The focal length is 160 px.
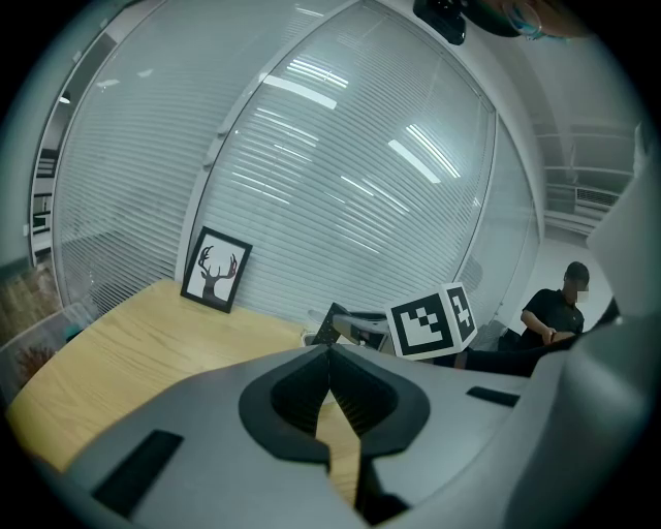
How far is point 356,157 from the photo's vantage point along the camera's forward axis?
17.47 inches

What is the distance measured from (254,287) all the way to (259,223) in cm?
20.8

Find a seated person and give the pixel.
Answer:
[554,311]

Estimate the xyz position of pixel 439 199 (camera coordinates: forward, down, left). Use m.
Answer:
(0.565, -0.282, -0.467)

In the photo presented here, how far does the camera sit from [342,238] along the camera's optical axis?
0.511 metres

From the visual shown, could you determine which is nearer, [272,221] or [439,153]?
[272,221]

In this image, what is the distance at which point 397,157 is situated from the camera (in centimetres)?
47.3

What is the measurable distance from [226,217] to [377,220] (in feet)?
1.601

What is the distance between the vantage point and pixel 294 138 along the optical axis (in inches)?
15.13

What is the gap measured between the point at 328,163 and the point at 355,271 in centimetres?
37.2

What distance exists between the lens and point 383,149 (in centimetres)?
45.3

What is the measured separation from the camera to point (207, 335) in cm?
27.9

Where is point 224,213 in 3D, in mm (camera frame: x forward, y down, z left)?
(396, -154, 315)

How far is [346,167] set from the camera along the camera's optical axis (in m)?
0.447

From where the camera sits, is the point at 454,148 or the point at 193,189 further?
the point at 454,148

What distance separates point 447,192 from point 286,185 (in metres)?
0.674

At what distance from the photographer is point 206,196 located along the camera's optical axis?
0.363m

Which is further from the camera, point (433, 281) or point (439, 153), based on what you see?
point (433, 281)
